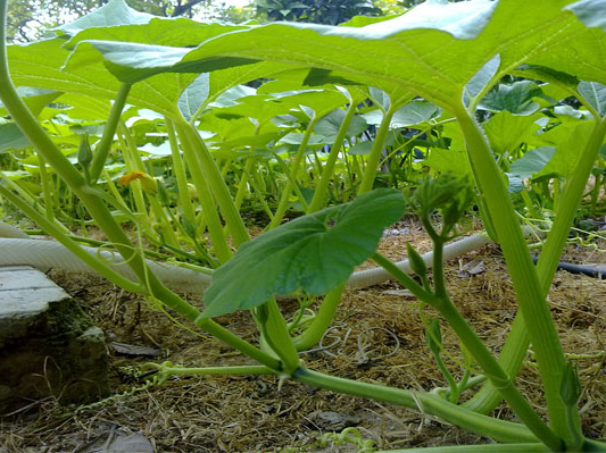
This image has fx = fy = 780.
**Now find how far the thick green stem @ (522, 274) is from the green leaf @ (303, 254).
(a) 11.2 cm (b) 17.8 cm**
b

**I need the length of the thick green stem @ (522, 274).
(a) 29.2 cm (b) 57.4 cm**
a

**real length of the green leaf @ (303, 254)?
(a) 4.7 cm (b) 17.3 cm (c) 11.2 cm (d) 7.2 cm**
b

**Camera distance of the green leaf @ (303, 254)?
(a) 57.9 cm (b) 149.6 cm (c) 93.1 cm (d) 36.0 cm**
a

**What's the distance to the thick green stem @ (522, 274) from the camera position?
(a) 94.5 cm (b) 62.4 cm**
b

